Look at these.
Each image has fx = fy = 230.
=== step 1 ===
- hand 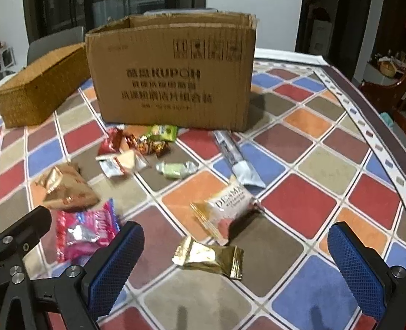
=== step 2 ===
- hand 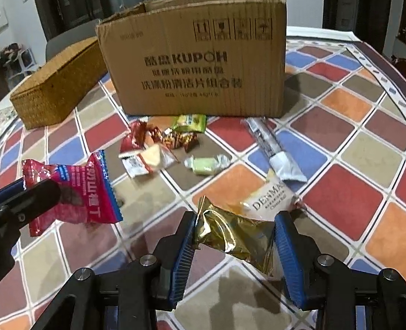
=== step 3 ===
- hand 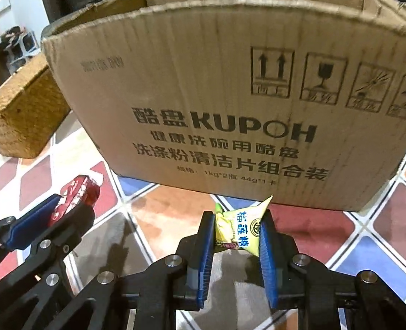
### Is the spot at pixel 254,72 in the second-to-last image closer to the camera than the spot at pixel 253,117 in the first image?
yes

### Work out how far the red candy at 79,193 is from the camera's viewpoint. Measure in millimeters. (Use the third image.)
around 130 millimetres

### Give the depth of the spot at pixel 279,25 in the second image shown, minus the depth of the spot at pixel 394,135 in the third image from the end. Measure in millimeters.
-124 millimetres

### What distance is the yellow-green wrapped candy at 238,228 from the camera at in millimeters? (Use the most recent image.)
around 102 millimetres

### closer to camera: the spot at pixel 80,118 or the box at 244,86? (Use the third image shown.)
the box at 244,86

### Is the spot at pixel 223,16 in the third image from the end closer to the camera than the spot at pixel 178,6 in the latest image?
no

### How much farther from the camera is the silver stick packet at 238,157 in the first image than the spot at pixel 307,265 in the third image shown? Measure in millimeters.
199 millimetres

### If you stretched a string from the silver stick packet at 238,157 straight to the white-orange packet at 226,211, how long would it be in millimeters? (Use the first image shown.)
around 83 millimetres

